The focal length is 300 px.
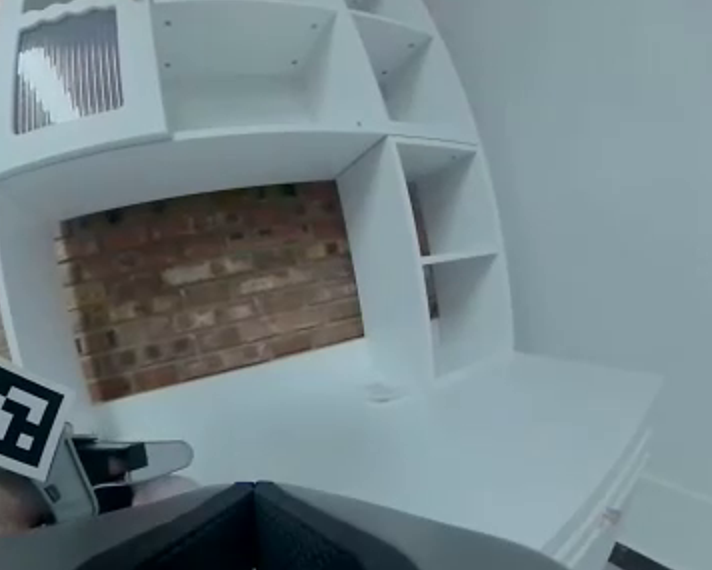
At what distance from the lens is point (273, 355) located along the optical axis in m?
0.741

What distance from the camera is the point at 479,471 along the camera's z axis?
0.326 meters

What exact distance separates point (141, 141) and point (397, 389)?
64.1cm

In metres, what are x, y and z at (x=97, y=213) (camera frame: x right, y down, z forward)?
(-0.589, -0.196, 0.542)

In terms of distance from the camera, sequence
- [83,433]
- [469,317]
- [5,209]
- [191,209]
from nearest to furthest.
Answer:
1. [5,209]
2. [83,433]
3. [191,209]
4. [469,317]

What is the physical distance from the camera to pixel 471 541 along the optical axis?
0.062 metres

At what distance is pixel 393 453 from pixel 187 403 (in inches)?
17.80

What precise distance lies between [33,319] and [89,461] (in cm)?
38.5

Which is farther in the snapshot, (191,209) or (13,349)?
(191,209)

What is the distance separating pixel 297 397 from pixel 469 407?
351mm

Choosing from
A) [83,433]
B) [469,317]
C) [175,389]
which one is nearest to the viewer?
[83,433]

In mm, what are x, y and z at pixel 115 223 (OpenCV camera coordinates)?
(-549, -168, 563)

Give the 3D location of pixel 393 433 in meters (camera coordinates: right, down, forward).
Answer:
(0.066, 0.225, 0.445)

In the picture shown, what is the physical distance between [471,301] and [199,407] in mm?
737

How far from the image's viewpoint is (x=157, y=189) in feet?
1.703

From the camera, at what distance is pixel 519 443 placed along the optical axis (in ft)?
1.210

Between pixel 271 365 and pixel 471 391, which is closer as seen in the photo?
pixel 471 391

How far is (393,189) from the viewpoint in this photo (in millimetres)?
614

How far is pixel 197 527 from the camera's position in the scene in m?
0.057

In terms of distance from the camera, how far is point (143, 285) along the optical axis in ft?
1.934

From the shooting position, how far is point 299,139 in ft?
1.713

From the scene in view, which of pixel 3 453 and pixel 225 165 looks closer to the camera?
pixel 3 453

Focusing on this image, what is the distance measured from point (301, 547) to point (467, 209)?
0.836 metres
